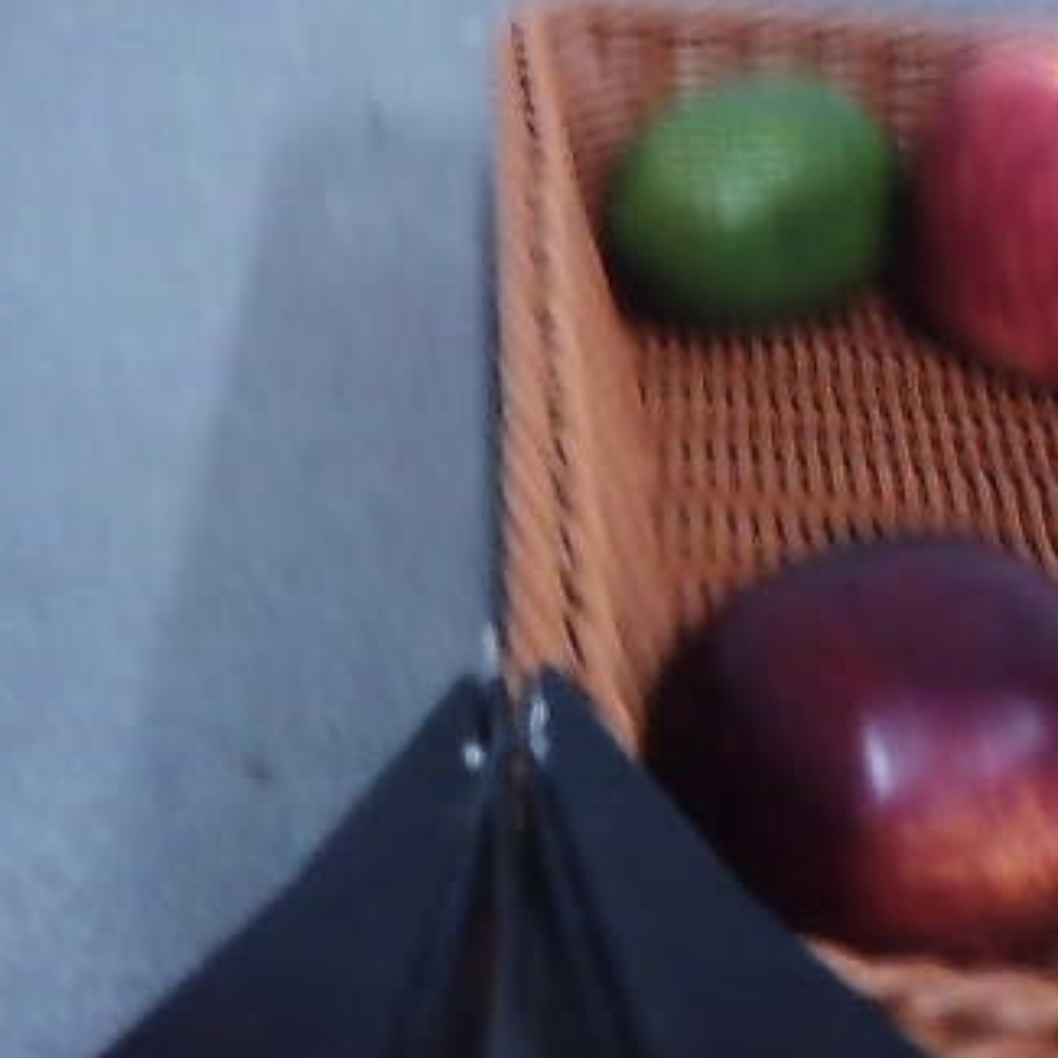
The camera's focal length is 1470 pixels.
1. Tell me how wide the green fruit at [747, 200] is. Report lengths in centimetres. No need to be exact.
~7 centimetres
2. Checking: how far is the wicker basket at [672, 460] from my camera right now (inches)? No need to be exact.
~13 inches
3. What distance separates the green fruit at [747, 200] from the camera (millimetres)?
~331 millimetres
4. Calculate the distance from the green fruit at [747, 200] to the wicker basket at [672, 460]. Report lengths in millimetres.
~61 millimetres
